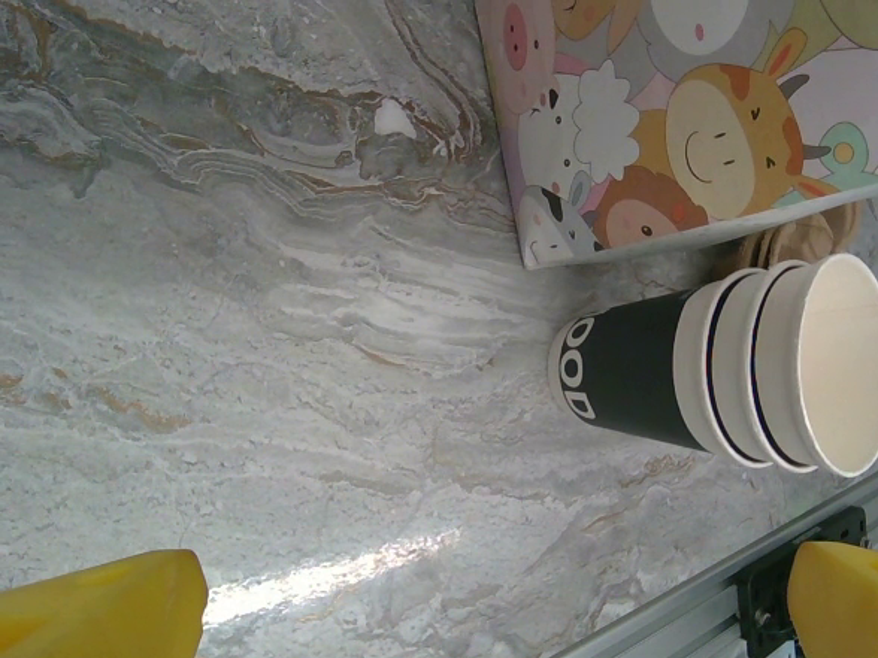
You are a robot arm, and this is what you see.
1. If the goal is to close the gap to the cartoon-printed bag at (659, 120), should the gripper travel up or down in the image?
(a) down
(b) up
b
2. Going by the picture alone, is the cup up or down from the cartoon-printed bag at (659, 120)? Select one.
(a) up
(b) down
b
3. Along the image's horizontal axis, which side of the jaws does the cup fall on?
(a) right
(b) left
a
